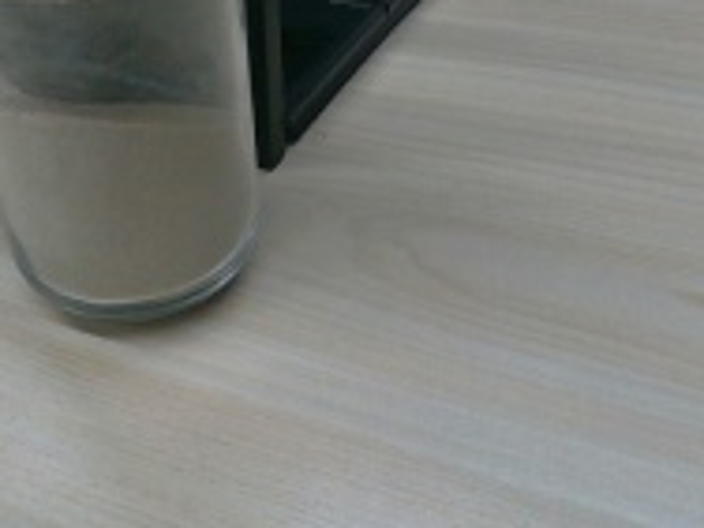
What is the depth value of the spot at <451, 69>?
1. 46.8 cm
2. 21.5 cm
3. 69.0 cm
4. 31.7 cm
4
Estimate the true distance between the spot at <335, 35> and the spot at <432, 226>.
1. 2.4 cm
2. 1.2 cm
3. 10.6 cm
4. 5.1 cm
3
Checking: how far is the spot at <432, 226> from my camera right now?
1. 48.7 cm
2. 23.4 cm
2
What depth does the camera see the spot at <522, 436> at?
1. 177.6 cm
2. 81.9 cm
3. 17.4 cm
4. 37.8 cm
3
